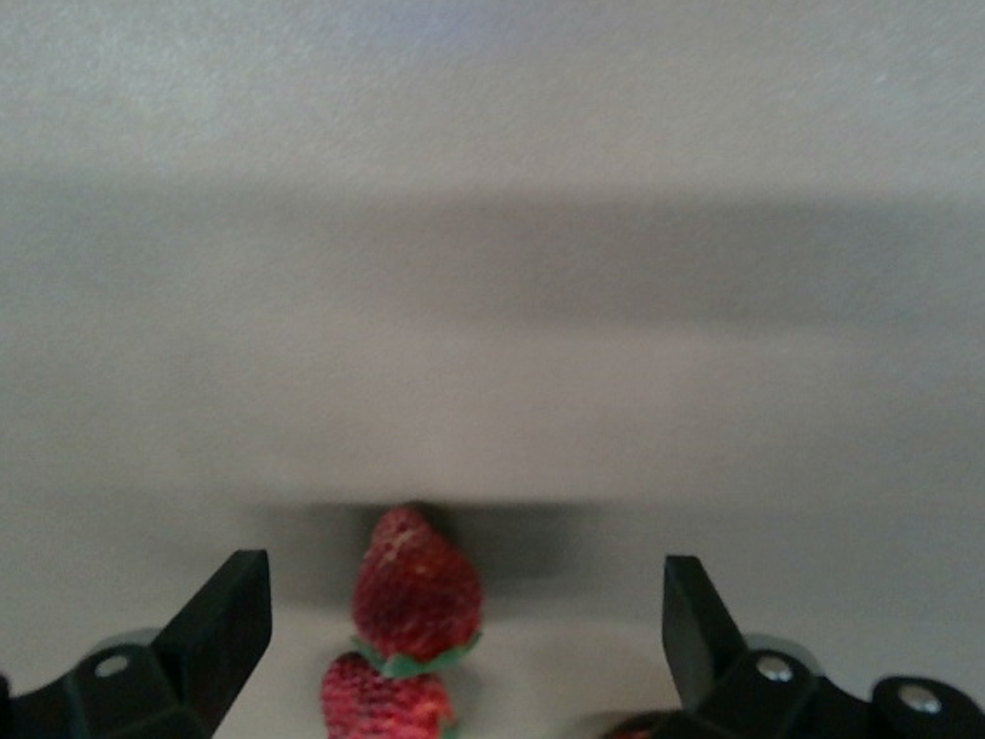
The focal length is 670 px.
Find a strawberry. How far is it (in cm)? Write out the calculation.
Location: (365, 705)
Edges: (321, 695), (446, 695)
Size in the image = 446 - 321 = 125 px
Actual size ≈ 3.4 cm
Distance = focal length · actual size / size in the image = 670 · 3.4 / 125 = 18.2 cm
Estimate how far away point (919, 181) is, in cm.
15.0
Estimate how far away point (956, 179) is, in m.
0.15
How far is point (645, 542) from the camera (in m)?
0.17
